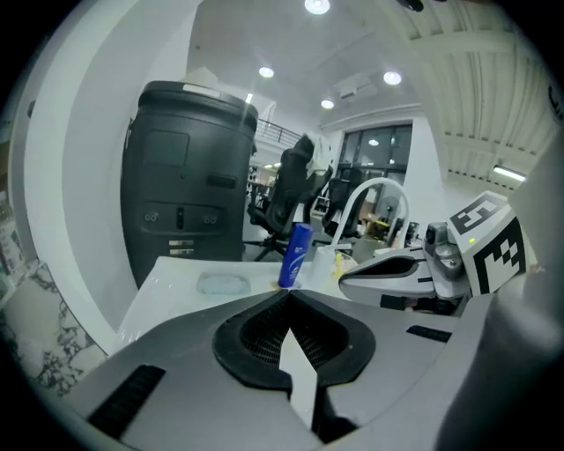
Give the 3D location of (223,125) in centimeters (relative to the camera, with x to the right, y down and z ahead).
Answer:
(-24.3, -38.3, 41.5)

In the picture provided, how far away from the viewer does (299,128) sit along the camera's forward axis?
17.648ft

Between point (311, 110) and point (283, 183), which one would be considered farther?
point (311, 110)

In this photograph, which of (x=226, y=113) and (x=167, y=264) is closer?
(x=167, y=264)

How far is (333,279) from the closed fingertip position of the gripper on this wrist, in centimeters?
36.3

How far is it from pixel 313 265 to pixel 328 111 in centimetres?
691.9

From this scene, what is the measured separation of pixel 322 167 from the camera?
83.0 cm

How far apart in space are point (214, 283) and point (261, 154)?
602.7cm

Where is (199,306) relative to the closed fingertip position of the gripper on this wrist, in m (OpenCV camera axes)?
(-0.194, 0.122, 0.119)

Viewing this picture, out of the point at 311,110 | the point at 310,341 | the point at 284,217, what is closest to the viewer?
the point at 310,341

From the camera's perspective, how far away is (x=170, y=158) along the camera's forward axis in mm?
355

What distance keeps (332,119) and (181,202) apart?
280.61 inches

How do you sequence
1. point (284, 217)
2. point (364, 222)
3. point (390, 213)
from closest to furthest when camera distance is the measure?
point (284, 217) < point (364, 222) < point (390, 213)

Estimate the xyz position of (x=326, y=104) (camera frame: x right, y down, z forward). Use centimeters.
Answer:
(163.3, -496.4, 425.8)

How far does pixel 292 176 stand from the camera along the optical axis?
951 millimetres

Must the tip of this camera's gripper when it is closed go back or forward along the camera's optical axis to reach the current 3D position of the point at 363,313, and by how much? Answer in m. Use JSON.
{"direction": "back", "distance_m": 0.048}

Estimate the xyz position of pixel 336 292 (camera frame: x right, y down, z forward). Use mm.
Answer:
(152, 209, 370)

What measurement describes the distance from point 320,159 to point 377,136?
18.733 ft

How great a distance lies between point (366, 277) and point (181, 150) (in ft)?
2.01

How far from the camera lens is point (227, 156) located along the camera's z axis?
472 millimetres

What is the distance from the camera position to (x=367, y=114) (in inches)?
150.30

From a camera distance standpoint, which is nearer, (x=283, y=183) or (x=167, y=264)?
(x=167, y=264)

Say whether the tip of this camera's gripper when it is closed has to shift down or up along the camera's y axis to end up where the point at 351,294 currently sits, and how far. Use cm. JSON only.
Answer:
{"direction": "down", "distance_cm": 2.5}

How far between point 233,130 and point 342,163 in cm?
666.5

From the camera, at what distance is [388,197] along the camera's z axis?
3.90m

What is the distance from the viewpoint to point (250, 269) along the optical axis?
0.35 m

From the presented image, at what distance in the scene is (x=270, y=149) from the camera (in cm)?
537.2
